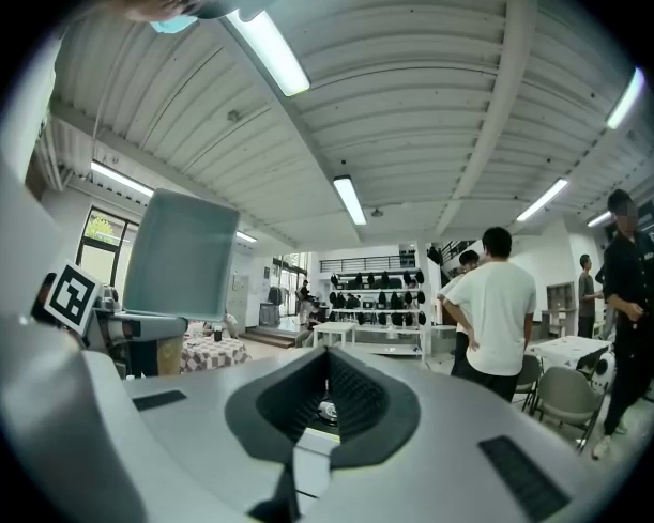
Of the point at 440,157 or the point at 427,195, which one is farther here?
the point at 427,195

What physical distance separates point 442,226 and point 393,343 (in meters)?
3.117

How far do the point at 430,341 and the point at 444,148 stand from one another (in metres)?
3.682

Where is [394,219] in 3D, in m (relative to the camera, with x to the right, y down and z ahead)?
(1.531, -0.959, 3.462)

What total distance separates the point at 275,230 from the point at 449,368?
493.2 cm

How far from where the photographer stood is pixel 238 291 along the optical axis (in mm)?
4730

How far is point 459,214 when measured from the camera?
2.938 meters

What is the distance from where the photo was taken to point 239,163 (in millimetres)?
1963

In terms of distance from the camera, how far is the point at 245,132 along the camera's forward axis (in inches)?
59.27

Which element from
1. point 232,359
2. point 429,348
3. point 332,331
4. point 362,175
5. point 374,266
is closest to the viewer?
point 232,359

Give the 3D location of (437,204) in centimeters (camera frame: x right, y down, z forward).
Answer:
(217.4, -113.9, 274.0)

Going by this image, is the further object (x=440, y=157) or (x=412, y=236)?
(x=412, y=236)

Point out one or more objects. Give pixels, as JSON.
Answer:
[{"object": "pan", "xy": [180, 255]}]

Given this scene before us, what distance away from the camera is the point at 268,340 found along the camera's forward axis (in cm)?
399.3

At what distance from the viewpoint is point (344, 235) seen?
4.374m

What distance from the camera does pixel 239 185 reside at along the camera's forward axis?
243.5 cm

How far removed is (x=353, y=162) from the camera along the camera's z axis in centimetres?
199.9

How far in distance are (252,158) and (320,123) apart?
1.062m
